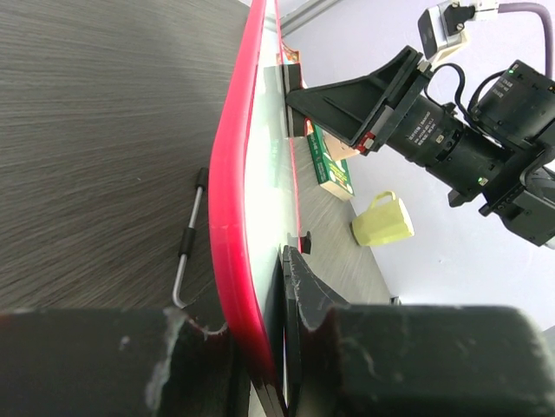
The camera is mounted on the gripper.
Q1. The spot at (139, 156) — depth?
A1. About 27.5 cm from the camera.

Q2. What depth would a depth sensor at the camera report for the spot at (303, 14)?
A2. That's 76.3 cm.

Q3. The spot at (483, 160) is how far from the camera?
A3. Estimated at 31.3 cm.

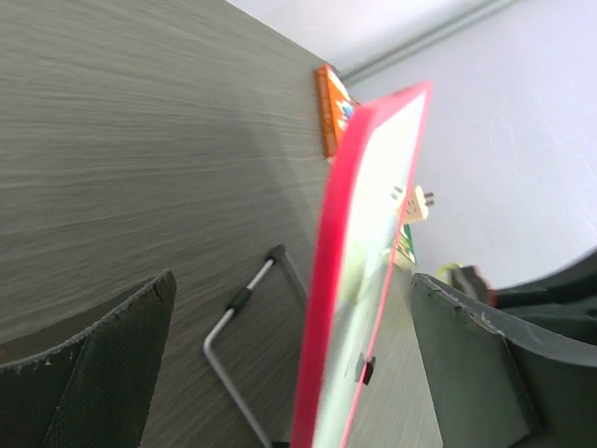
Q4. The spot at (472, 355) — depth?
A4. About 9.5 cm from the camera.

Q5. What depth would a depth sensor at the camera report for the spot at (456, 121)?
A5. That's 79.0 cm.

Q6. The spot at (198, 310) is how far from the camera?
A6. Estimated at 27.4 cm.

